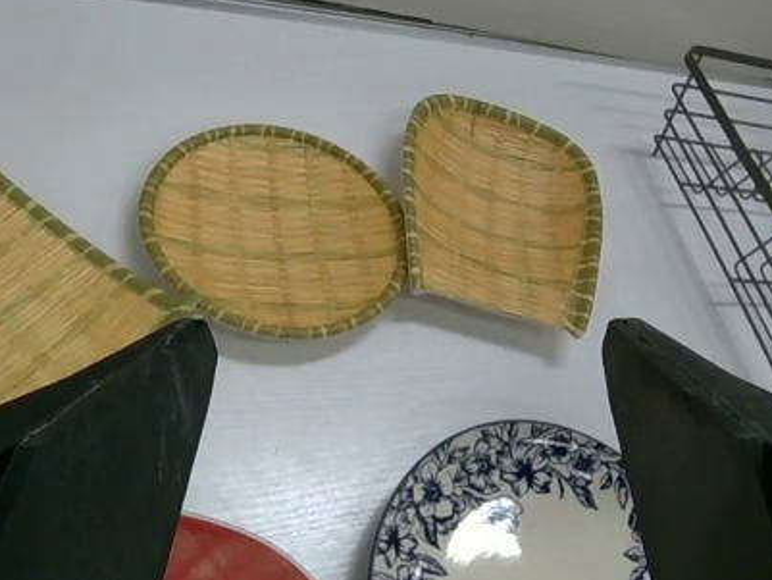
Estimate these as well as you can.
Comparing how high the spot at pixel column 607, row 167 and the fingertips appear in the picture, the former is higher.
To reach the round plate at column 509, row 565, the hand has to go right.
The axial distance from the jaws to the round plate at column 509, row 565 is 5 cm.
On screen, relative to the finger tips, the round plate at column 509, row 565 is lower.
